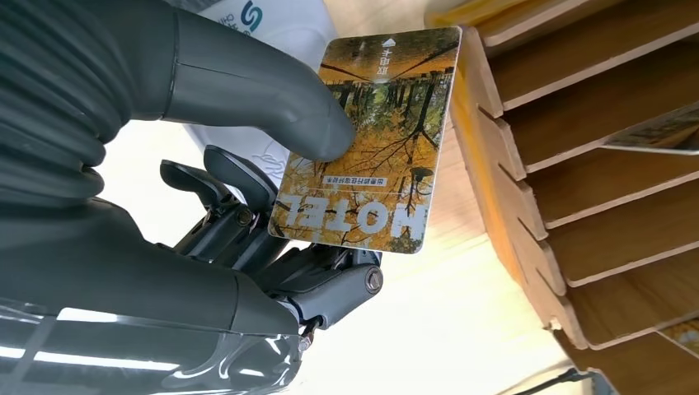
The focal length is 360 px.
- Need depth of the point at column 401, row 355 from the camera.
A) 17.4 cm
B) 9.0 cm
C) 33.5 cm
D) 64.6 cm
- C) 33.5 cm
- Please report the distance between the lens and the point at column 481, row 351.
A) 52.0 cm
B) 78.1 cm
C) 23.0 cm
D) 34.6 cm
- D) 34.6 cm
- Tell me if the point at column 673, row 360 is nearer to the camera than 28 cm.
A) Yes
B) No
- A) Yes
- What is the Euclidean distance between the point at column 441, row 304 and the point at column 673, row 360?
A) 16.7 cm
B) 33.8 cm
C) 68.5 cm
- A) 16.7 cm
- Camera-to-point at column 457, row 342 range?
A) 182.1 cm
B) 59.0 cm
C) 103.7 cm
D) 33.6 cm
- D) 33.6 cm
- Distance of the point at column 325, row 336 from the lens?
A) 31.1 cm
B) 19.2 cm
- A) 31.1 cm
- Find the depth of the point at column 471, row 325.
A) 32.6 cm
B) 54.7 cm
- A) 32.6 cm
